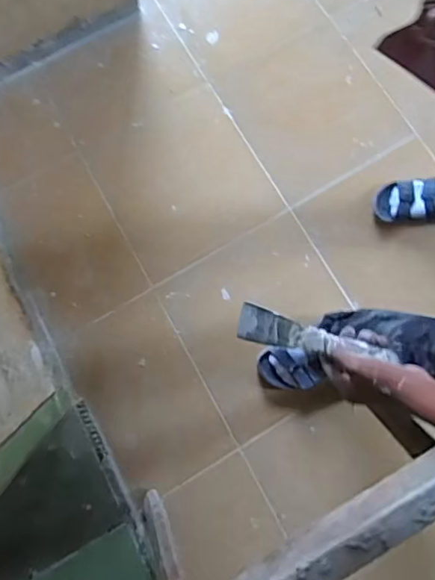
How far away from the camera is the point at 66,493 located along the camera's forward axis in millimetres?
1180

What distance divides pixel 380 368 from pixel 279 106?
839mm

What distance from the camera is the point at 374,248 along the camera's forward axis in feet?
4.31

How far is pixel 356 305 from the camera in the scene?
49.87 inches

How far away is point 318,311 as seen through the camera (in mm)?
1245

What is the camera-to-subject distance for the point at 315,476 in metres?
1.24

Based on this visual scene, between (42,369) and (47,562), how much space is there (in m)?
0.39

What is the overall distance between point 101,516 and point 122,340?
0.35 m

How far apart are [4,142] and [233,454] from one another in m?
0.91

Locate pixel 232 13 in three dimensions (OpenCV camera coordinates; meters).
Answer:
(0.050, -0.766, 1.212)

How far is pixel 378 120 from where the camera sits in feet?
4.09

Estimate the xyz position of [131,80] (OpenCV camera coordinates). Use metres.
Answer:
(-0.227, -0.558, 1.179)

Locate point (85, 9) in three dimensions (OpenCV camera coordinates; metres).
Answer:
(-0.333, -0.712, 1.067)

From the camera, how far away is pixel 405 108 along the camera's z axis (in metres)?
1.34

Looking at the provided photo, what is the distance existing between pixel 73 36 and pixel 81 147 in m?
0.30

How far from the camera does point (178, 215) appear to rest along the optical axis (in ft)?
3.97

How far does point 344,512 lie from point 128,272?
25.34 inches

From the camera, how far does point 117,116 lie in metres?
1.18
